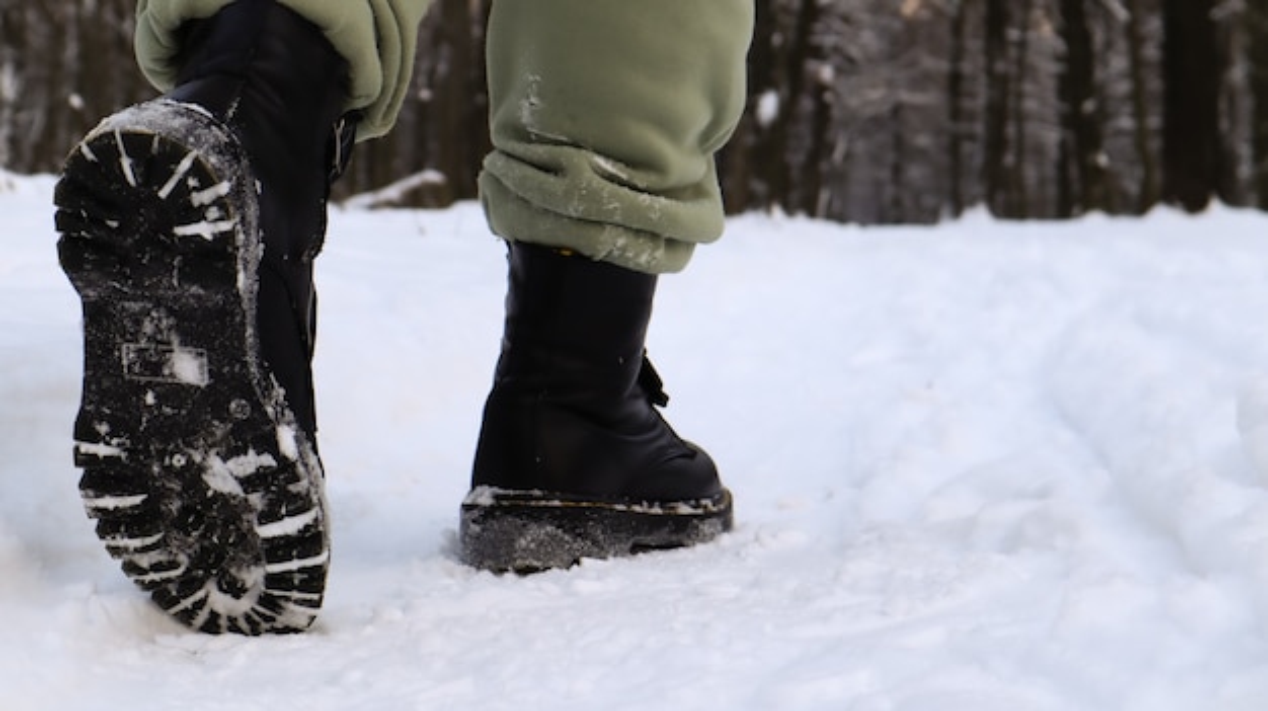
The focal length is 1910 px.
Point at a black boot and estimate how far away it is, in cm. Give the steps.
Location: (582, 430)
Edge pixels: (566, 256), (594, 556)
Span in pixels = √((594 - 566)² + (556 - 256)²) = 301 px
Real span ≈ 19.0 cm
Depth = focal length · real span / span in pixels = 1910 · 19.0 / 301 = 120.6 cm
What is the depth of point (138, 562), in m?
0.995
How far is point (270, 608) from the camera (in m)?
1.009
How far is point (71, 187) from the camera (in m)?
0.962
